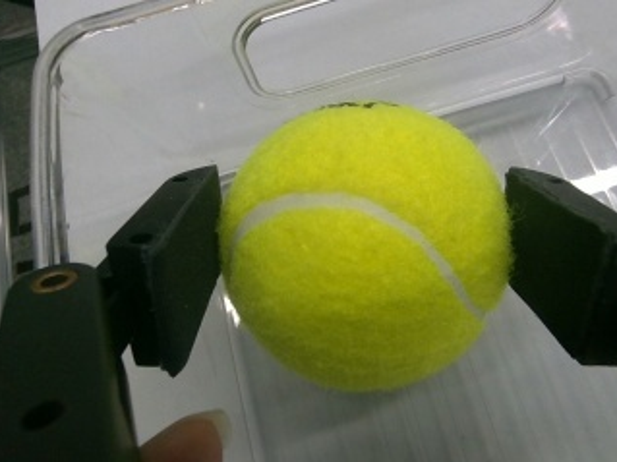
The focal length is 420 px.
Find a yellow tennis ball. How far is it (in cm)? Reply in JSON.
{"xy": [364, 246], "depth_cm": 6.3}
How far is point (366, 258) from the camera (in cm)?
6.4
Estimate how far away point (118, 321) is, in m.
0.07
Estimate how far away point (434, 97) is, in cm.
14.7
